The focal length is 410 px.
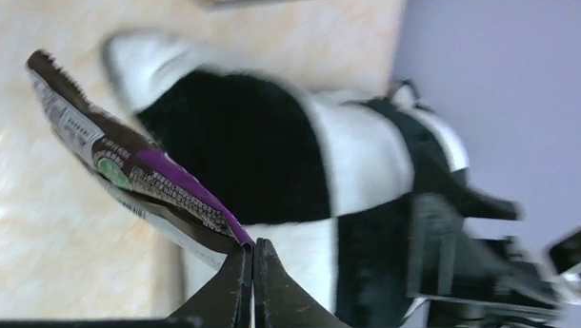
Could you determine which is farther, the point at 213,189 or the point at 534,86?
the point at 534,86

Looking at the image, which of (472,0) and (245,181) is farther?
(472,0)

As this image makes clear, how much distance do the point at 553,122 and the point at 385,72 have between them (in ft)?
1.003

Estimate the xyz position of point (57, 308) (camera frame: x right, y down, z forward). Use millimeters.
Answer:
(-185, 114, 303)

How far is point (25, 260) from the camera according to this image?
0.277 metres

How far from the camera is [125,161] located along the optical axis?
14.5 cm

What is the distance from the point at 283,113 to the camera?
0.344 meters

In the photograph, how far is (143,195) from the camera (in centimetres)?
14.4

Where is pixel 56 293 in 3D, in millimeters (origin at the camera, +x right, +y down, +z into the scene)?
(-183, 101, 301)

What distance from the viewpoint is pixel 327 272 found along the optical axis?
357 mm

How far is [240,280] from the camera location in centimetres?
9.6

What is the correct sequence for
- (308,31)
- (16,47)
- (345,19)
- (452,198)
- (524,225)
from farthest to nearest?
1. (524,225)
2. (345,19)
3. (308,31)
4. (452,198)
5. (16,47)

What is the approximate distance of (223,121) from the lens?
0.347 metres

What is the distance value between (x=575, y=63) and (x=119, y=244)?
2.649 feet

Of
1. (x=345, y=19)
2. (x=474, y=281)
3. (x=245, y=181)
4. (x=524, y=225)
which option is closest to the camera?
(x=474, y=281)

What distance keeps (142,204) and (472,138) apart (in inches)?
31.44

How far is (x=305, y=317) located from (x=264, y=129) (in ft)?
0.896

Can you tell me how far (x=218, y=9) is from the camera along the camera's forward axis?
1.348 feet

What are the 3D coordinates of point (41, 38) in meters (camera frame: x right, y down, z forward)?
(-0.169, -0.085, 0.268)

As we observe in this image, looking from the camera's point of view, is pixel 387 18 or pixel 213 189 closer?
pixel 213 189

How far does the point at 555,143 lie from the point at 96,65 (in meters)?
0.767

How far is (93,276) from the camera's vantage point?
1.077ft

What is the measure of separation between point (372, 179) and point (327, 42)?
0.296m
